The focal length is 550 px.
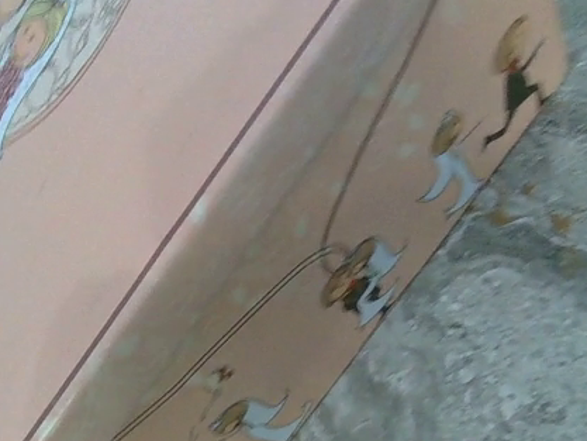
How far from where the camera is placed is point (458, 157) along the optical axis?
145 millimetres

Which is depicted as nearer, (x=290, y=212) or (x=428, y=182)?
(x=290, y=212)

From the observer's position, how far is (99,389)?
9.8cm

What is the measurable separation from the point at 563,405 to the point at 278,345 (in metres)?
0.069

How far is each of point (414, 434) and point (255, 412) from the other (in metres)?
0.043

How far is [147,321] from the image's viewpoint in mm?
98

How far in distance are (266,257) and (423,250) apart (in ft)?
0.204

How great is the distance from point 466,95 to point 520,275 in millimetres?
50

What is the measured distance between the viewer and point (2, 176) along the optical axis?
0.140 meters

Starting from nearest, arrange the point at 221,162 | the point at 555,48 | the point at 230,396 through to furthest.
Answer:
the point at 221,162 < the point at 230,396 < the point at 555,48

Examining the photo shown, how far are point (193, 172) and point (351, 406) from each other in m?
0.093

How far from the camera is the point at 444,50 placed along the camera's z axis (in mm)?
119

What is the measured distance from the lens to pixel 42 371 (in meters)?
0.101

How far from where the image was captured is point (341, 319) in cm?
14.7

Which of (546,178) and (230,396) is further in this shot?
(546,178)

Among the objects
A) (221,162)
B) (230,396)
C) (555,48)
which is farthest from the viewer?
(555,48)

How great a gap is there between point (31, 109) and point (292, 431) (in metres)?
0.118

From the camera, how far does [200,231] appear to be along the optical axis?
96 mm

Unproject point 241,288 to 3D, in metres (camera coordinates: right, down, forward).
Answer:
(-0.011, 0.014, 0.111)

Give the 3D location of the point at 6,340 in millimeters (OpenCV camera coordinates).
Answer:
(-62, 26, 111)

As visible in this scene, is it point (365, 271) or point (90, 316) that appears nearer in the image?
point (90, 316)

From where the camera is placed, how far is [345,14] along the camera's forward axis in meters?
0.096

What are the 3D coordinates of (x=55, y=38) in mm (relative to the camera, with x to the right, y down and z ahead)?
(-66, -50, 150)
